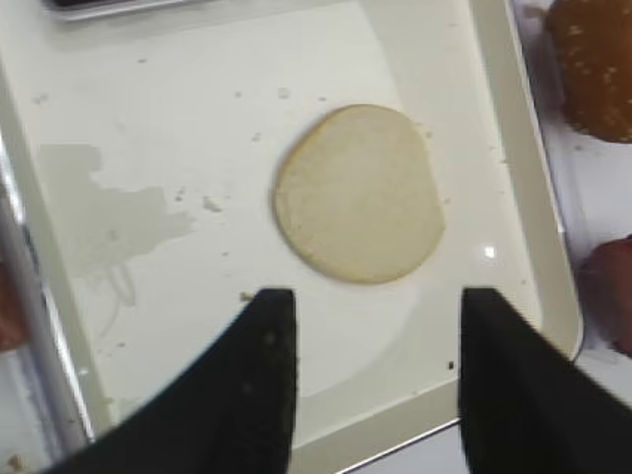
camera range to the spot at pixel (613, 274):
37.9 cm.
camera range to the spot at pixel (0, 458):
33.4 cm.
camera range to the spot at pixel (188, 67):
33.8 cm.
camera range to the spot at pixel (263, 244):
35.7 cm.
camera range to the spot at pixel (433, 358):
39.2 cm.
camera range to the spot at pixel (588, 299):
39.4 cm.
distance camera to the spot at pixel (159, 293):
34.5 cm.
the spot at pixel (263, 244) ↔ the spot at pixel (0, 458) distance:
14.2 cm.
